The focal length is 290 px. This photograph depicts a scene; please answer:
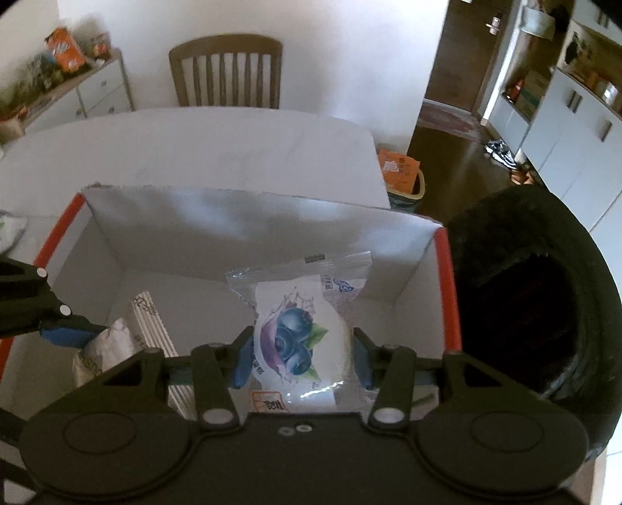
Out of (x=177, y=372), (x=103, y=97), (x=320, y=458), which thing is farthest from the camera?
(x=103, y=97)

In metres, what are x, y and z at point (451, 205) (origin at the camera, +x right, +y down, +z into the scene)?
(0.845, -0.348, 1.511)

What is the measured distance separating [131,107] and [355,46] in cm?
102.6

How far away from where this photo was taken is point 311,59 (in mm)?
880

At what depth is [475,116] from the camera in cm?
227.2

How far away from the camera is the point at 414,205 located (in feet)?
3.542

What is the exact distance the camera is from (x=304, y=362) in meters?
0.121

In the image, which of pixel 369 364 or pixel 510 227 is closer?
pixel 369 364

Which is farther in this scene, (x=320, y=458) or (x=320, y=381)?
(x=320, y=381)

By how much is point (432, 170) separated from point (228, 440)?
1.954 metres

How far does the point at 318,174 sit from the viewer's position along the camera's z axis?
0.355 metres

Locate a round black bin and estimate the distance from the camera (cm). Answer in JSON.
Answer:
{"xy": [533, 295], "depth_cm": 36.5}

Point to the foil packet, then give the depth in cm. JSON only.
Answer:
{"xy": [113, 343], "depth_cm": 12.1}

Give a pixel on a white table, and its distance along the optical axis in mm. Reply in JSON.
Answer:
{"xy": [218, 143], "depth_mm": 388}

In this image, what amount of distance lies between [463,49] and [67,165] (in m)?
2.960

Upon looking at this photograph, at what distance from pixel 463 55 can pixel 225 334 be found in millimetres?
2984

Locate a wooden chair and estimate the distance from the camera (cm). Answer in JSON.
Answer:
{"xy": [225, 70], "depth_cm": 91.2}

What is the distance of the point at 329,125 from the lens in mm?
430

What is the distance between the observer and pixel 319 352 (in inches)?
4.76

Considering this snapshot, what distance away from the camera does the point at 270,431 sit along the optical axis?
0.167ft

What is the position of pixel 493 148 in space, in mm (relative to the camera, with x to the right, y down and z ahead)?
(1536, -956, 1857)
